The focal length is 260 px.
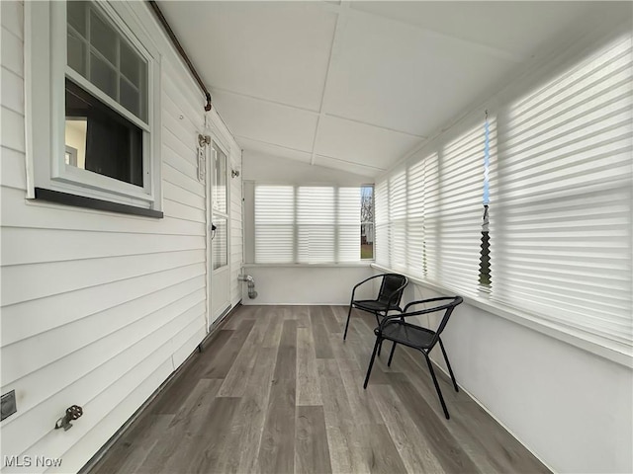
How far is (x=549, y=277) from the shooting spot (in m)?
1.34

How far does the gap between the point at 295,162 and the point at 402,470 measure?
13.2 ft

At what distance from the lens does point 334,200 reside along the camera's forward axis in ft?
14.7

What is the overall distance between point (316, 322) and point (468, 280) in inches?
83.8

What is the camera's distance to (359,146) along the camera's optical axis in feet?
10.7

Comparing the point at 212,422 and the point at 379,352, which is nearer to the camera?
the point at 212,422

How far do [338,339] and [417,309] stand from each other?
3.07 feet

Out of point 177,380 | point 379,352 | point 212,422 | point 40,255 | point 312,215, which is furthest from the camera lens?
point 312,215

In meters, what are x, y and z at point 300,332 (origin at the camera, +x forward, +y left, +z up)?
(3.16, 0.20, -1.17)

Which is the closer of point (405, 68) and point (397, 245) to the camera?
point (405, 68)

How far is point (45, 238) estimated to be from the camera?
1034 millimetres

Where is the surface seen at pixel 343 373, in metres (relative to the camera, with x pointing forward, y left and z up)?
(2.19, -0.23, -1.16)

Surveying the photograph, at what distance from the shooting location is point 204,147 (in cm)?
276

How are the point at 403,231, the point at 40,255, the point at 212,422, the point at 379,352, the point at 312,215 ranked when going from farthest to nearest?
the point at 312,215
the point at 403,231
the point at 379,352
the point at 212,422
the point at 40,255

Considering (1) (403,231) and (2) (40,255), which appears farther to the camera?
(1) (403,231)

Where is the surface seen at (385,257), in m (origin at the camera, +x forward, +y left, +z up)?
(4.01, -1.07, -0.31)

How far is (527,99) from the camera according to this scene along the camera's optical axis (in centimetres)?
148

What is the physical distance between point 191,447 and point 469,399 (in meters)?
1.80

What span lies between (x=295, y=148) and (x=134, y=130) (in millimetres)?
2389

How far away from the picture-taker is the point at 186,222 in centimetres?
230

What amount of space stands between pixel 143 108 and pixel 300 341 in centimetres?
252

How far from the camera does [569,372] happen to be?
1211mm

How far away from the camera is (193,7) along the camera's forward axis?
1669 mm
